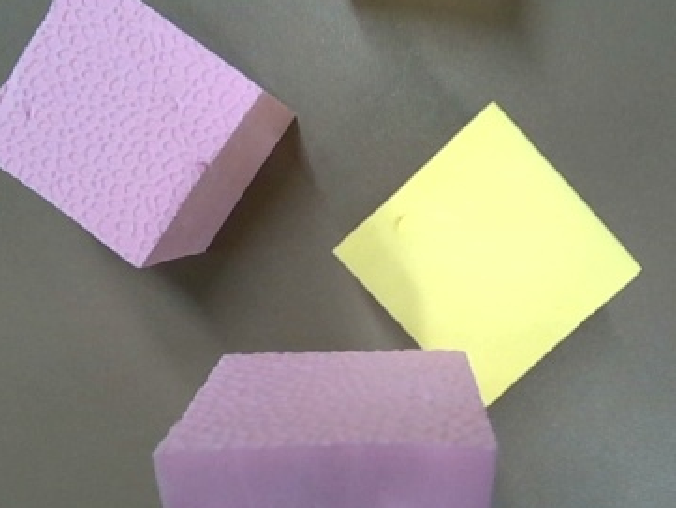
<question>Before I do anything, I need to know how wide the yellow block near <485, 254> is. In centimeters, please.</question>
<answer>6.0 cm</answer>
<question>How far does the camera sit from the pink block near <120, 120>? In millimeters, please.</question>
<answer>197 mm</answer>
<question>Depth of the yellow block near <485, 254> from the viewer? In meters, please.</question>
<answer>0.200 m</answer>
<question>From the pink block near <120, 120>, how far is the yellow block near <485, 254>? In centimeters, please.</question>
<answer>10.6 cm</answer>
